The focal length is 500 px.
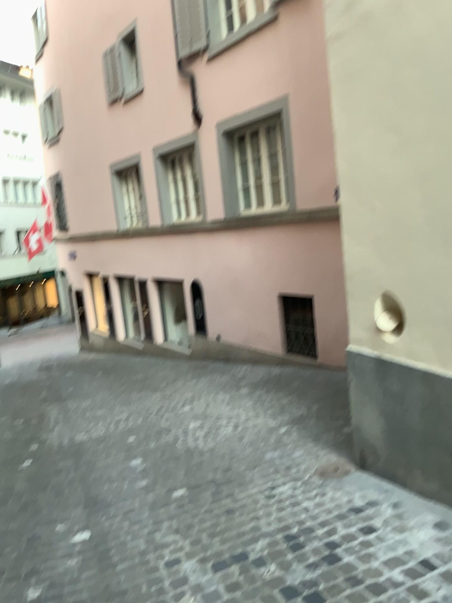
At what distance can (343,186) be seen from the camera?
329 centimetres

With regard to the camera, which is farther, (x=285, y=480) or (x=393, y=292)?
(x=285, y=480)

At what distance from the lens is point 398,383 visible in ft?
10.3

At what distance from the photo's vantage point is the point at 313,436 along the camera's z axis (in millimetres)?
4324

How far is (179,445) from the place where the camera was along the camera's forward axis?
4.67 meters

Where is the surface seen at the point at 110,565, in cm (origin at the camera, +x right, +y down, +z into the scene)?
(-67, 152, 288)

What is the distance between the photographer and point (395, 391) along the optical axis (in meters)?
3.16

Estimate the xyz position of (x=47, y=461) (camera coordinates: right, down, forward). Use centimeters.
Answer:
(-171, 154, 477)

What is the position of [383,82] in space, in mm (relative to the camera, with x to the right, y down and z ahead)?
(886, -1227, 2842)

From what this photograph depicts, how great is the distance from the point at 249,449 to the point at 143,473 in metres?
0.90

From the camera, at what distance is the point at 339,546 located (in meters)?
2.65

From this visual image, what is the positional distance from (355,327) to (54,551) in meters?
2.40

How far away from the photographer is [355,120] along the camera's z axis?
3.11 meters

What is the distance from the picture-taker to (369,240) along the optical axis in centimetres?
317

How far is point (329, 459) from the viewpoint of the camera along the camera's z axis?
149 inches

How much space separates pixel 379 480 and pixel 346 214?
1777 millimetres

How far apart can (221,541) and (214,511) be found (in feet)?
1.27

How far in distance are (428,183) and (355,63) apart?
92 centimetres

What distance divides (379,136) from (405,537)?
87.4 inches
